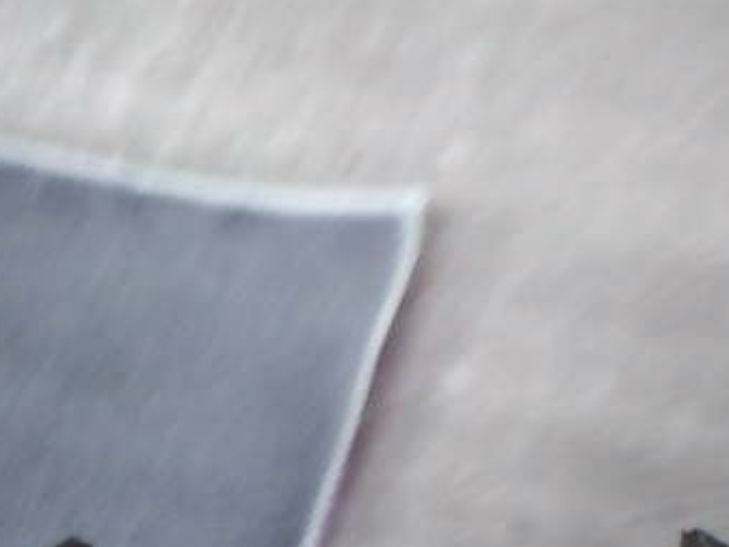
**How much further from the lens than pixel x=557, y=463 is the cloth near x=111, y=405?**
approx. 57mm

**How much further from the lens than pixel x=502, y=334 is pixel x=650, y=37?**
approx. 47mm

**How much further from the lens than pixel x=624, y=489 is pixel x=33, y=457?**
approx. 63mm

